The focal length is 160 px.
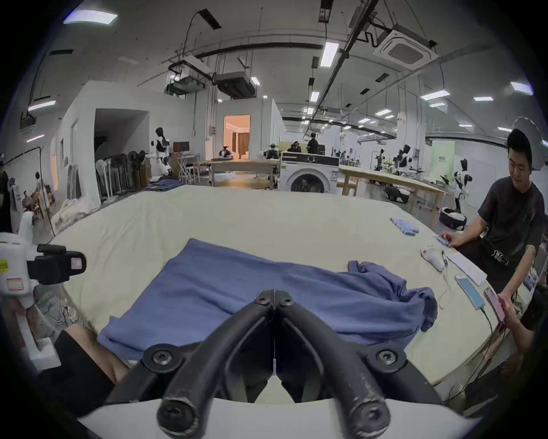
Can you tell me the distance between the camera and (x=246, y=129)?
20.294ft

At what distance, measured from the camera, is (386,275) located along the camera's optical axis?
282mm

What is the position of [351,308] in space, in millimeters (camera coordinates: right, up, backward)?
(139, -160, -245)

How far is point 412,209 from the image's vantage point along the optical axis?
2138 millimetres

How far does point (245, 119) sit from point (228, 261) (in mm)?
6953

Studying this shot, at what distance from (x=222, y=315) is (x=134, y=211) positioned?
0.77m

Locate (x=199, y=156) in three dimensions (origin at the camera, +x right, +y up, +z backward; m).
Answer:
(-2.850, 2.440, -5.538)

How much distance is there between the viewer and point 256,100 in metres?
5.27

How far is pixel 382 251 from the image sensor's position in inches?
17.98

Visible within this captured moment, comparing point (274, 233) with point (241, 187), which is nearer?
point (274, 233)

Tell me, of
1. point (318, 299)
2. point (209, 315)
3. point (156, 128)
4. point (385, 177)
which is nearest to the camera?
point (209, 315)

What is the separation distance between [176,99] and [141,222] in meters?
6.28

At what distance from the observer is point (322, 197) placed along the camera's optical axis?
3.351ft

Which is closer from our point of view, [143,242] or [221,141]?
[143,242]

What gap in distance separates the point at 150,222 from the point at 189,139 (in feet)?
20.61

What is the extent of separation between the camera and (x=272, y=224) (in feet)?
2.00

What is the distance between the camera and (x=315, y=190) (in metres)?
1.63

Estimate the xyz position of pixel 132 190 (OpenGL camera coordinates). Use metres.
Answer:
(-4.090, 0.841, -3.456)

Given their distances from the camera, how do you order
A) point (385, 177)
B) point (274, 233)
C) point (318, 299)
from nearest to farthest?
1. point (318, 299)
2. point (274, 233)
3. point (385, 177)

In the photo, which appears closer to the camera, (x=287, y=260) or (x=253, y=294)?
(x=253, y=294)

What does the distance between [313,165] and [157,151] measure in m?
3.59

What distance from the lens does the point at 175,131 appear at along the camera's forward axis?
14.793 feet

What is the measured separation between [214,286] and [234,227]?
296 millimetres
